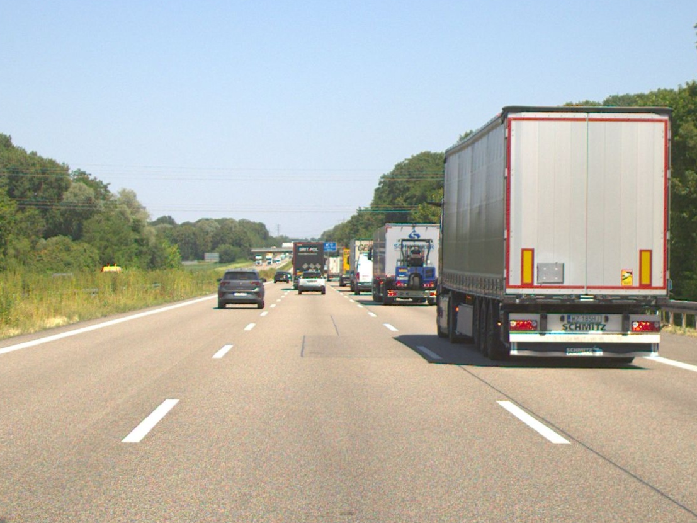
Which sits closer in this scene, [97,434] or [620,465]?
[620,465]

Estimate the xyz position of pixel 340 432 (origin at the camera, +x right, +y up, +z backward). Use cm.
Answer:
(-7, -154, -1958)

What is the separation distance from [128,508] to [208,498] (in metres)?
0.78

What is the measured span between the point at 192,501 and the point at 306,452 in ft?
12.8

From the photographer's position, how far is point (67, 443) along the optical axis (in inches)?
719

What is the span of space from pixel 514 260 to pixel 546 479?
749 inches

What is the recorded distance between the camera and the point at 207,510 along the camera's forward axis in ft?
44.7

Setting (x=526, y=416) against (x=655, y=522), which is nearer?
(x=655, y=522)

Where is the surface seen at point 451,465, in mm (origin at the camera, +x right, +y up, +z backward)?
(801, -1567, -16712)

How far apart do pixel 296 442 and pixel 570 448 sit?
2.37 m

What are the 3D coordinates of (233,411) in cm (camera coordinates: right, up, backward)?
(-119, -154, -2239)

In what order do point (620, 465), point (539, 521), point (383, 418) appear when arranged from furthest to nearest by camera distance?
point (383, 418)
point (620, 465)
point (539, 521)

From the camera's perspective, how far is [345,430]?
20.1 m

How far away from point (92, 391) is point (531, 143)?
28.7 ft

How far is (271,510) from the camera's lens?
44.5 ft

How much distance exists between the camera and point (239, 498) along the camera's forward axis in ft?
46.5

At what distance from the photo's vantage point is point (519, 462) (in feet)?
55.4

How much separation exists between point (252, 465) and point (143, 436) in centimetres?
282

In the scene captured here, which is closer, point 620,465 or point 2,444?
point 620,465

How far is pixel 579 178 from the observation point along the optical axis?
32.0 metres

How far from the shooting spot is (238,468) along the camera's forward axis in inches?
642

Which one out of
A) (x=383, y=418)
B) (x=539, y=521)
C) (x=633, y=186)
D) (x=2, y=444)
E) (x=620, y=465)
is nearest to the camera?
(x=539, y=521)

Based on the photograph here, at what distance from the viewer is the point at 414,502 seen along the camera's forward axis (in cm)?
1407
